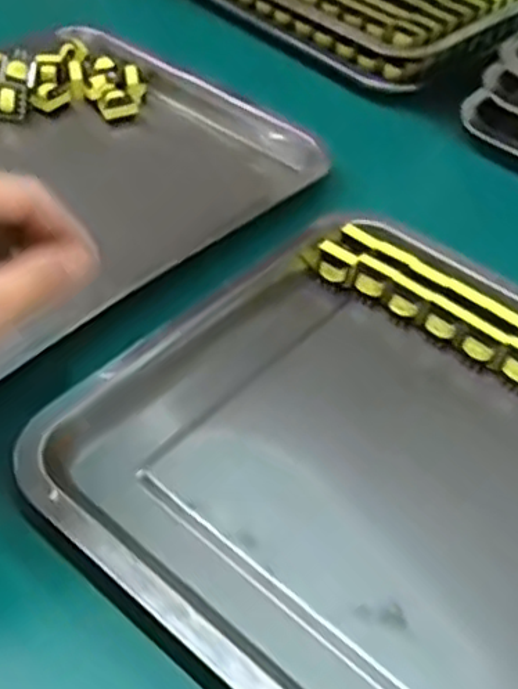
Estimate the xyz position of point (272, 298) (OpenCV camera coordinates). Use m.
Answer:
(0.007, -0.027, 0.487)

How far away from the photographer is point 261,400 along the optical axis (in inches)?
17.69

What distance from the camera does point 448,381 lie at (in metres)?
0.471

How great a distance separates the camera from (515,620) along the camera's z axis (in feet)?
1.344

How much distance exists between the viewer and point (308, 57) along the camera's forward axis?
0.714m

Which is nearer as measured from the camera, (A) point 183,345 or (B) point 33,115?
(A) point 183,345

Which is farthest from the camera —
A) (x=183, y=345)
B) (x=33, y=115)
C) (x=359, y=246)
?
(x=33, y=115)

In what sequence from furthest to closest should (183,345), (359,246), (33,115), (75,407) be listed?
1. (33,115)
2. (359,246)
3. (183,345)
4. (75,407)

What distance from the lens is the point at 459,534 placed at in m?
0.435

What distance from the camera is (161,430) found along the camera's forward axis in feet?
1.378

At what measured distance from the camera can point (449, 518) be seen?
1.443 ft

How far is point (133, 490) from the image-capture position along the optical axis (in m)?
0.399

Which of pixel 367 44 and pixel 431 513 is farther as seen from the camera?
pixel 367 44

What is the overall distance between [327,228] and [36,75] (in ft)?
0.862

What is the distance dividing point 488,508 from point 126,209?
13.57 inches

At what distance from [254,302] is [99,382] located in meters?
0.109

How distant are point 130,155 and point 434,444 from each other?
320 mm

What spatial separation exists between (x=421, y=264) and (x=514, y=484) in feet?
0.451

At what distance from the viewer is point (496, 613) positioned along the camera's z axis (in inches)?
16.16

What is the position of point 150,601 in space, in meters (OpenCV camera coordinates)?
(-0.044, 0.105, 0.338)

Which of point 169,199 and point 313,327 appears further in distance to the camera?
point 169,199

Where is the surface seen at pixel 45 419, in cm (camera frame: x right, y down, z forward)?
(-10.3, 3.6, 39.7)

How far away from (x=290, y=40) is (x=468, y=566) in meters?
0.485
